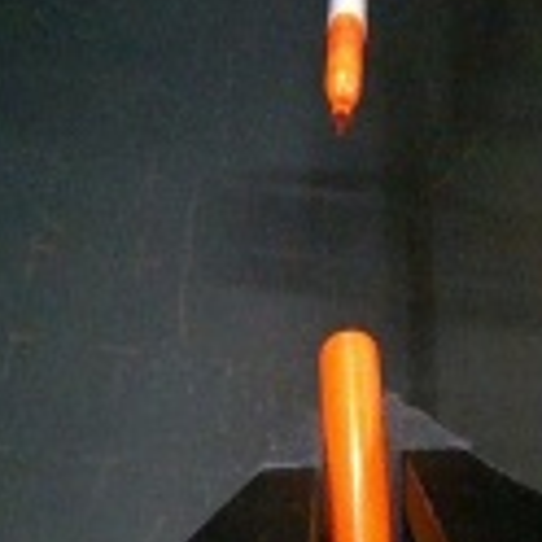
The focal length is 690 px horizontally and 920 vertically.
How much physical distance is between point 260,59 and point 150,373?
161 millimetres

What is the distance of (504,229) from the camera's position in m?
0.352

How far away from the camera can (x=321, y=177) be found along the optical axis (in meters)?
0.367

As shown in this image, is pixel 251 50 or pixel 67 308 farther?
pixel 251 50

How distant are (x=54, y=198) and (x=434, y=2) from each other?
24.2cm

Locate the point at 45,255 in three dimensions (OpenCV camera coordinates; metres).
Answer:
(-0.109, -0.005, 0.347)

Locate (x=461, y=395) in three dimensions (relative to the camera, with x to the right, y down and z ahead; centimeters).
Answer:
(8.9, 4.4, 31.2)

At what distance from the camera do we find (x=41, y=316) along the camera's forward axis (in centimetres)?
33.2

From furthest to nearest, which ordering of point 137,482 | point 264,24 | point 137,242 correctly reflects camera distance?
point 264,24 > point 137,242 > point 137,482

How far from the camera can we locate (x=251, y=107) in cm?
38.9

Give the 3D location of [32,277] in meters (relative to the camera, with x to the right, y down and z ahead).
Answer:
(-0.114, 0.003, 0.342)

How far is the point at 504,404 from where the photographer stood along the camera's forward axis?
1.016 ft

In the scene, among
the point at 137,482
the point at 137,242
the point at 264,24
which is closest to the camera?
the point at 137,482

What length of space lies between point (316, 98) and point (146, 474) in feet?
0.608

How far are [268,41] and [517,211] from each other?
0.531ft

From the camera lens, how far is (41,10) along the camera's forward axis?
42.1 cm

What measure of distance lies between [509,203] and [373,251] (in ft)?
0.259

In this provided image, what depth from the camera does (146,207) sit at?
14.14 inches

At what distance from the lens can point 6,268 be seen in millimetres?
344

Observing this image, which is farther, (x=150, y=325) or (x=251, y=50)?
(x=251, y=50)

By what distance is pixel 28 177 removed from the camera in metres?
0.368

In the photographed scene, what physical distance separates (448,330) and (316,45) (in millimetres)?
158

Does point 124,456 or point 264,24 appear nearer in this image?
point 124,456
